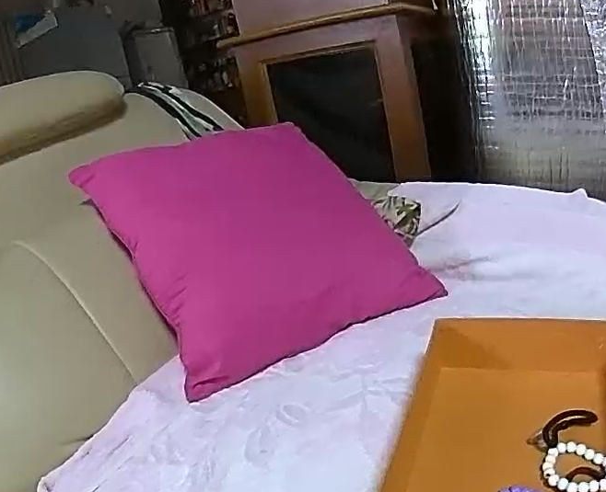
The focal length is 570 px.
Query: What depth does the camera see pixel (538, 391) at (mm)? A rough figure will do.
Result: 512
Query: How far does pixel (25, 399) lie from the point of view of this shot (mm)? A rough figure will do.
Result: 580
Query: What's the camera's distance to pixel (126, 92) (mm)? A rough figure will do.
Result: 1162
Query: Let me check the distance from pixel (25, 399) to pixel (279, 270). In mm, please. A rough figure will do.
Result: 344
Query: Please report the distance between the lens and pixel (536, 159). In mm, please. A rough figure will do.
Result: 1279
